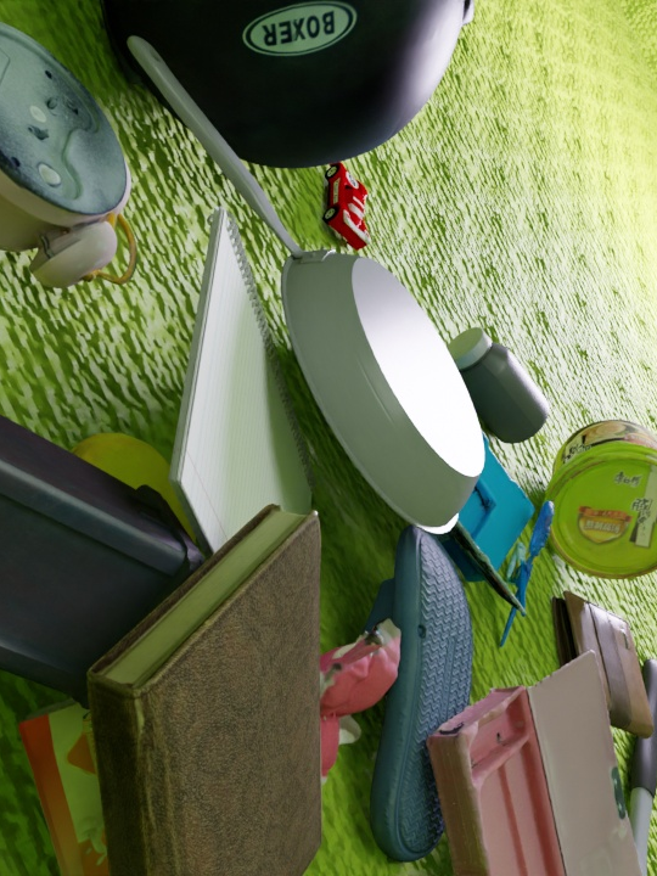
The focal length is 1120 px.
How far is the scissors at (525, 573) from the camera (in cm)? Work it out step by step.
Edge pixels: (548, 500), (502, 646)
True size across the view ≈ 12.6 cm
Apparent size = √((548 - 502)² + (646 - 500)²) = 153 px
Distance from the camera = focal length × true size / apparent size = 1120 × 12.6 / 153 = 92.2 cm
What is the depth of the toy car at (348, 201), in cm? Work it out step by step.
Edge pixels: (343, 163), (346, 243)
True size across the view ≈ 6.8 cm
Apparent size = √((346 - 343)² + (243 - 163)²) = 80 px
Distance from the camera = focal length × true size / apparent size = 1120 × 6.8 / 80 = 95.2 cm
